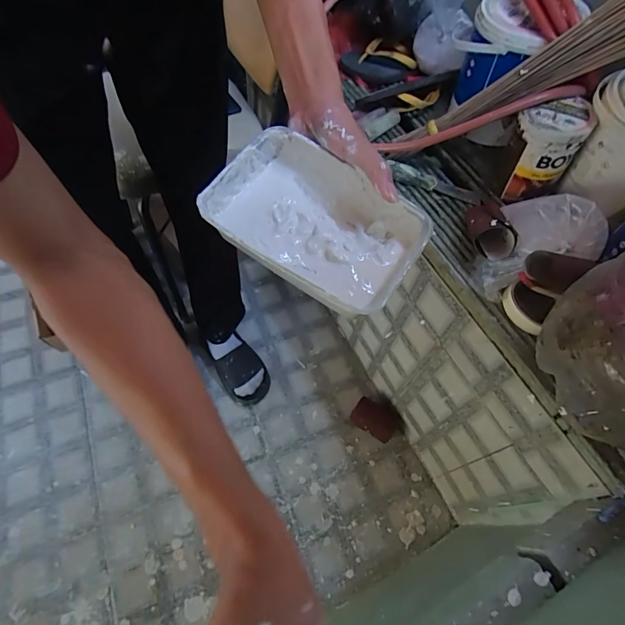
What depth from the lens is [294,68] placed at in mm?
353

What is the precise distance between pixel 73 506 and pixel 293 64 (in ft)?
3.291

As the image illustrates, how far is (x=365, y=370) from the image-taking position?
109.1cm

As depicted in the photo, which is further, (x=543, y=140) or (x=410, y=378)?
(x=410, y=378)

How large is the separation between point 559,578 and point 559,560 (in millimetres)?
18

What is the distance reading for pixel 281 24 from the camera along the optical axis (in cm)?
34.8

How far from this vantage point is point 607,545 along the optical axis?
0.466 m

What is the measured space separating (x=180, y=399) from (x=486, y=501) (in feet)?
2.380

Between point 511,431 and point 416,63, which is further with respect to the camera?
point 416,63

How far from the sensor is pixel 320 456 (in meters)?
0.983

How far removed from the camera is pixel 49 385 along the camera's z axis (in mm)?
1023

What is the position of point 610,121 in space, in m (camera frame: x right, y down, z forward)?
(0.420, -0.269, 0.550)

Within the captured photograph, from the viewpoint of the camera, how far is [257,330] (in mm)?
1130

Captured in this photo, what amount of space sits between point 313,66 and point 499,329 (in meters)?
0.434

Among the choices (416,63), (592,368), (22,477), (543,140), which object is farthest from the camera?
(22,477)

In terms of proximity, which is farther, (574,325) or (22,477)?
(22,477)

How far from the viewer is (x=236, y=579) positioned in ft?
0.723

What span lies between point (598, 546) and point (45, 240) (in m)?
0.638

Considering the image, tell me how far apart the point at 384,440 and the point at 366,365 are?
0.687ft

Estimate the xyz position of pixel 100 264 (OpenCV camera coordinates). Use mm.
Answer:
(-161, -36, 297)

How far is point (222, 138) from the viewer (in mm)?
601

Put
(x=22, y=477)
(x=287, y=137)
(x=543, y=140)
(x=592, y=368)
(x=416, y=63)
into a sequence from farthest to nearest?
1. (x=22, y=477)
2. (x=416, y=63)
3. (x=543, y=140)
4. (x=592, y=368)
5. (x=287, y=137)

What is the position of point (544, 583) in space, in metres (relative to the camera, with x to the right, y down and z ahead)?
(0.257, 0.301, 0.433)
